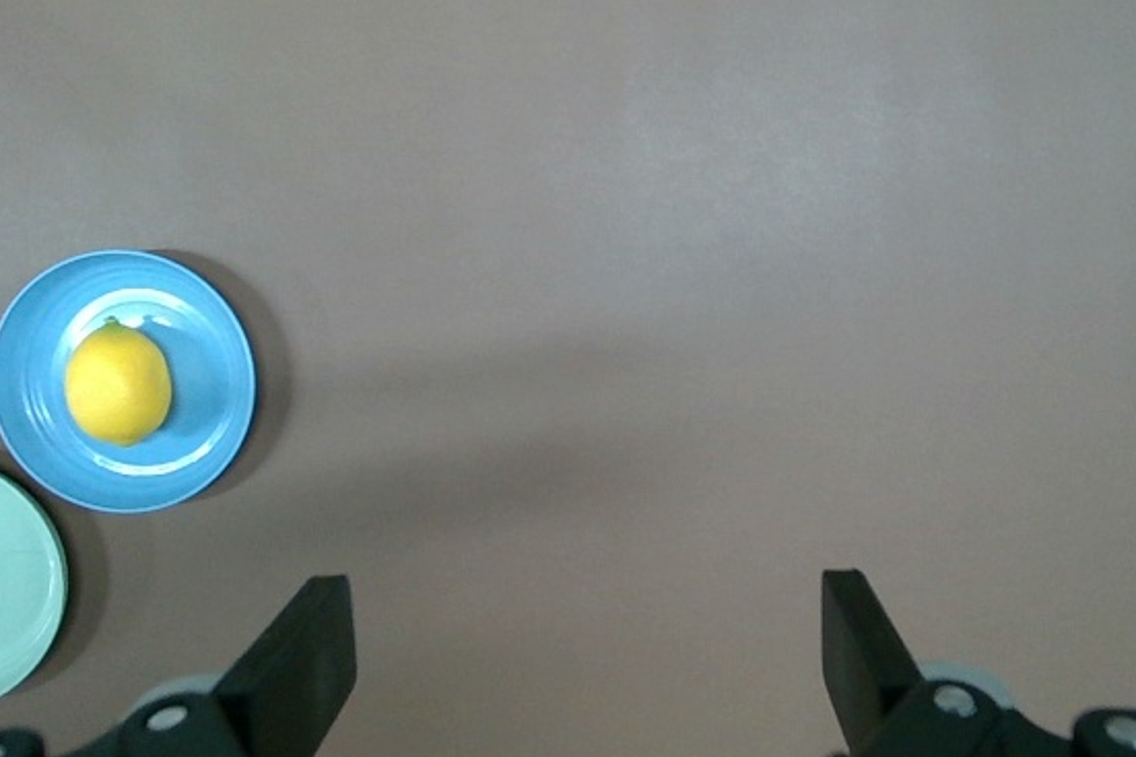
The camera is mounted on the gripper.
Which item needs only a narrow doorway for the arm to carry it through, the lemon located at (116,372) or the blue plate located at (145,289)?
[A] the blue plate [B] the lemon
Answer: [B] the lemon
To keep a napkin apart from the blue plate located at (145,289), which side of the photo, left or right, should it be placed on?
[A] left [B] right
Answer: [B] right
